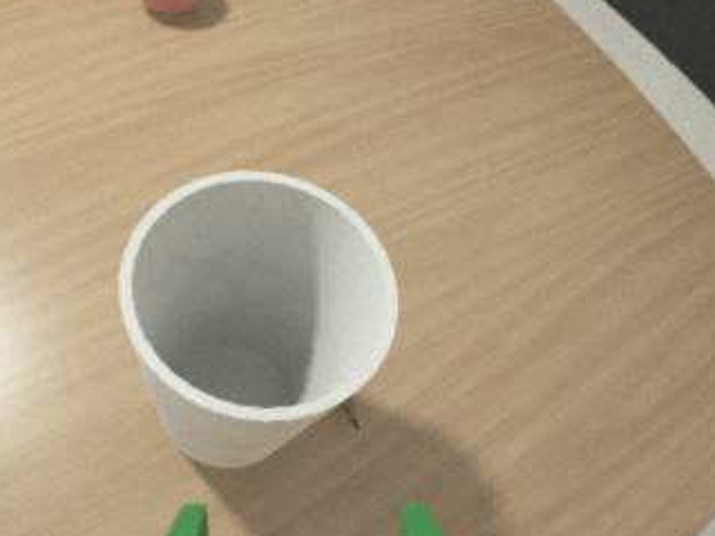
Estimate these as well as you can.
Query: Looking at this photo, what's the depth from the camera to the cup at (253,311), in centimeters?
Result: Approximately 24.4 centimeters
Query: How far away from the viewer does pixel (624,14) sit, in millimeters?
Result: Approximately 632 millimeters
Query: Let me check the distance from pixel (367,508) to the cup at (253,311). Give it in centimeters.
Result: Approximately 8.4 centimeters
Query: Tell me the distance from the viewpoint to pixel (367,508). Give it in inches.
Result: Approximately 9.8 inches
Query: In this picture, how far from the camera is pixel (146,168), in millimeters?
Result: Approximately 297 millimeters
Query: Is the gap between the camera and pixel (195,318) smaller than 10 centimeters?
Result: No
